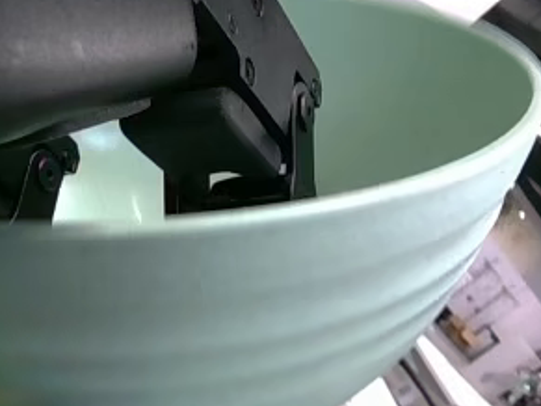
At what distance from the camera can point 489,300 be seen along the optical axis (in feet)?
20.537

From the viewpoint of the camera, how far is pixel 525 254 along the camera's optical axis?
6.335 m

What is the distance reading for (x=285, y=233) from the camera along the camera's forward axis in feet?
0.347

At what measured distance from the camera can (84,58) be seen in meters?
0.077

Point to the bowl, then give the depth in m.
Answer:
(220, 328), 0.111 m

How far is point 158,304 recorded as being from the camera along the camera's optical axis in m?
0.107

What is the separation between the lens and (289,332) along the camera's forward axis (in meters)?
0.117

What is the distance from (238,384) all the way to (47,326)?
34 millimetres

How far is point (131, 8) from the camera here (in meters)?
0.084

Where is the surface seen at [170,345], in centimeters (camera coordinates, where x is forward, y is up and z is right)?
(11.1, -2.2, -1.6)

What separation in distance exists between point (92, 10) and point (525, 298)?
6.495 metres

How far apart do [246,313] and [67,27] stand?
5.3cm

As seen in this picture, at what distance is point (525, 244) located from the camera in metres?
6.328

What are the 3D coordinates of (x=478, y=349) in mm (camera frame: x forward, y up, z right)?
(6131, -1229, 1734)

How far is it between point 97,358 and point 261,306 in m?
0.027
